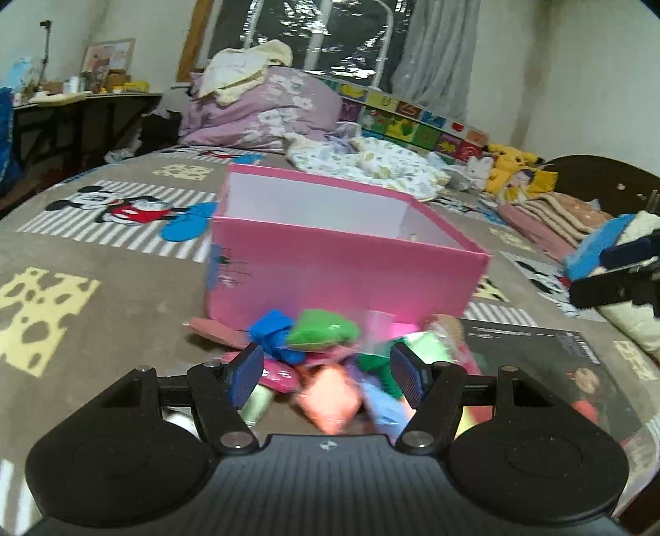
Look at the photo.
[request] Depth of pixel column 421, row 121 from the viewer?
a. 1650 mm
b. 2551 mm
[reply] a
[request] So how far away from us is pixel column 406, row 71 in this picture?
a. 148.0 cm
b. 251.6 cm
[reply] a
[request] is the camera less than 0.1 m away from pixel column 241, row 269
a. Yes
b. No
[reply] b
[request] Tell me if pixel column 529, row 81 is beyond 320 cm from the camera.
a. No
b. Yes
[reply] a
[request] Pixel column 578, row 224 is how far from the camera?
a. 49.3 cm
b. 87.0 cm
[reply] b
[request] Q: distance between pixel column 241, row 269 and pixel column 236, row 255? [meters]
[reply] 0.012 m
